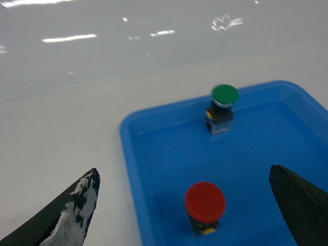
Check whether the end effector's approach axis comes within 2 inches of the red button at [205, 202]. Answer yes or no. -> No
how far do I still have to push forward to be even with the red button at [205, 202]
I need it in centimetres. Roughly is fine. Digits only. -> 6
